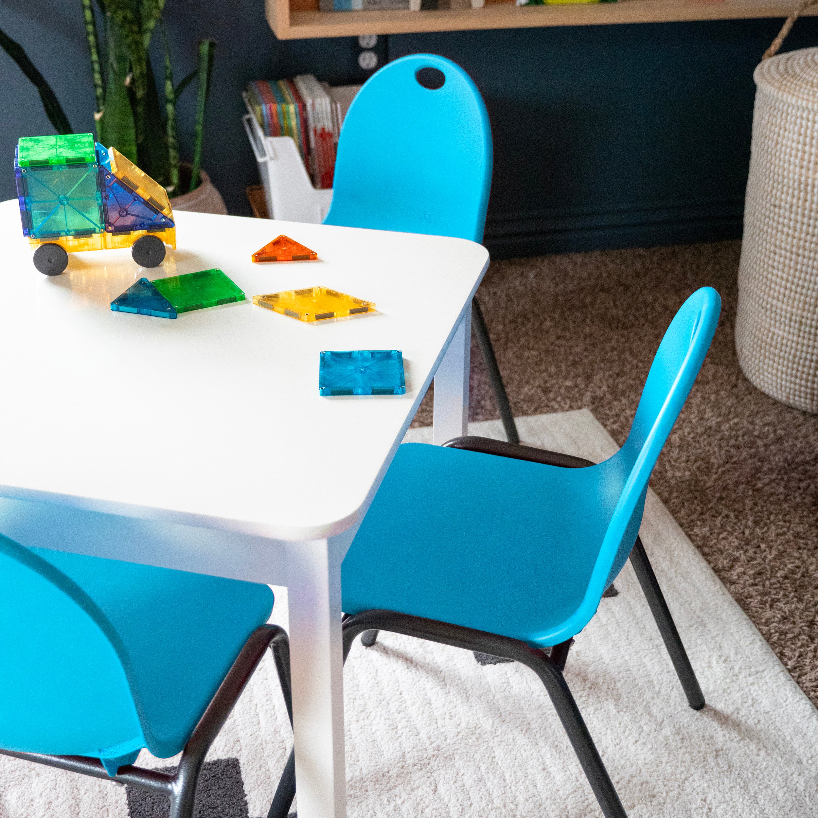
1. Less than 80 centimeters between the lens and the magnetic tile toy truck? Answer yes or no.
no
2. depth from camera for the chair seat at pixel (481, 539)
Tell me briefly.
That's 135 centimeters.
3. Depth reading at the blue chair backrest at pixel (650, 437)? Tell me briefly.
I'd say 114 centimeters.
